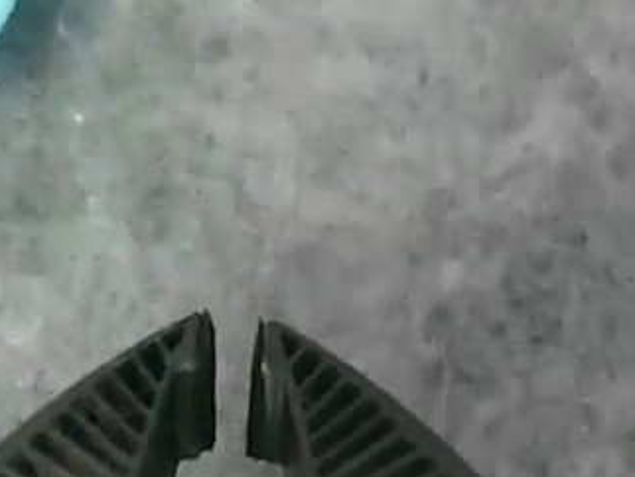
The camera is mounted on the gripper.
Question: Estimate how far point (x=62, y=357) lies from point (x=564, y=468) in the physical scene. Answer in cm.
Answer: The distance is about 8.7 centimetres.

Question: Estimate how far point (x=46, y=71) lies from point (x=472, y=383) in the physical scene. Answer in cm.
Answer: The distance is about 9.2 centimetres.

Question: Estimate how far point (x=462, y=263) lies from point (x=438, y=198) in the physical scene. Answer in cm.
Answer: The distance is about 1.2 centimetres.

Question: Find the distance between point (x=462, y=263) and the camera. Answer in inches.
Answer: Around 6.2 inches.

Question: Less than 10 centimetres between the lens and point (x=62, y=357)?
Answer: no

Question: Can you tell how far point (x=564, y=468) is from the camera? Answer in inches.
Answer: Roughly 6.1 inches from the viewpoint.

